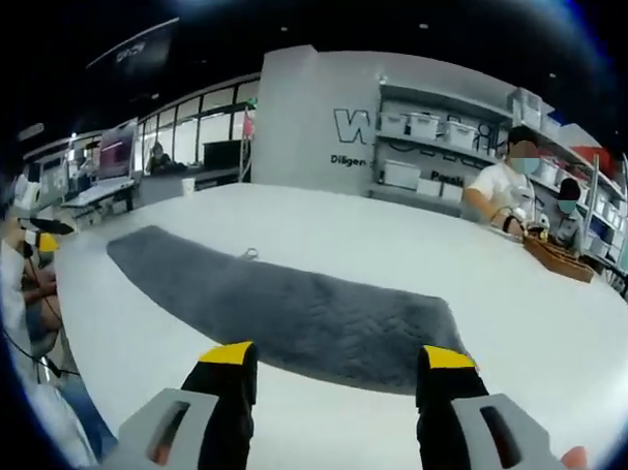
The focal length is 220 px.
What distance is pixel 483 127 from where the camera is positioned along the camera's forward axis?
1.916 metres

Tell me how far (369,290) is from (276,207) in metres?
0.568

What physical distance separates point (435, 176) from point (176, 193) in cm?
312.2

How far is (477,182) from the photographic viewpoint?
96.2cm

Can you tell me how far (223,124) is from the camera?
3.676m

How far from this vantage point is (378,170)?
2600 millimetres

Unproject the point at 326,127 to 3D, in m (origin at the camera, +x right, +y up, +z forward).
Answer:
(0.144, 1.434, 2.660)

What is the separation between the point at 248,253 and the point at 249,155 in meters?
2.774

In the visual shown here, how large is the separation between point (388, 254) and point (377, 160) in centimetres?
234.2

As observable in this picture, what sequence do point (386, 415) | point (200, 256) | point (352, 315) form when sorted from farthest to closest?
1. point (200, 256)
2. point (352, 315)
3. point (386, 415)

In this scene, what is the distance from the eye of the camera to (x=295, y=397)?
0.158 m

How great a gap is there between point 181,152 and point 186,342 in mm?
5462

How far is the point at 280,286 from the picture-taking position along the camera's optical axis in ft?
1.013

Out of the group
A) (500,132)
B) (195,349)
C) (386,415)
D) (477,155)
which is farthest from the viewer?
(500,132)

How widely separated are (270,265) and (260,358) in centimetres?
18.1

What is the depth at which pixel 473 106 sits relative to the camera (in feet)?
5.087

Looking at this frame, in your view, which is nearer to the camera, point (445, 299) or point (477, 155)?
point (445, 299)

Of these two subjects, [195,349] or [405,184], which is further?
[405,184]

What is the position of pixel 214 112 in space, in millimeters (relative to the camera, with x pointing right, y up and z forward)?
(-2075, 2546, 3655)

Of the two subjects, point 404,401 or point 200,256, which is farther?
point 200,256

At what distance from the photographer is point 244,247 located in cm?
45.4

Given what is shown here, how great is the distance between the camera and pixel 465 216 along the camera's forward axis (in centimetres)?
127.0

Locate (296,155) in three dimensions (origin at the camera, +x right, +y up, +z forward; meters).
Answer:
(-0.249, 1.087, 2.846)
